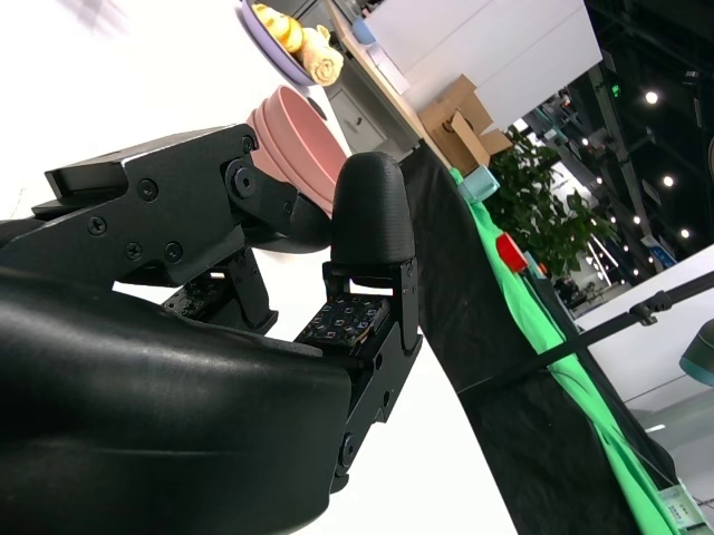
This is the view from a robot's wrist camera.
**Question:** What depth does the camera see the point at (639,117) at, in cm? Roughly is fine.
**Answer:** 432 cm

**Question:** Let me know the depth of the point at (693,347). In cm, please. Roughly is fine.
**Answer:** 109 cm

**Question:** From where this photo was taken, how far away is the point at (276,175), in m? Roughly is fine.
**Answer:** 0.35 m

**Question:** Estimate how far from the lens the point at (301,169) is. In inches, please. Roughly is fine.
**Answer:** 14 in

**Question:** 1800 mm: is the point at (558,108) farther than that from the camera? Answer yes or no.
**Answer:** Yes

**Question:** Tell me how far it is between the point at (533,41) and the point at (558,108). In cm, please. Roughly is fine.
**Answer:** 254 cm

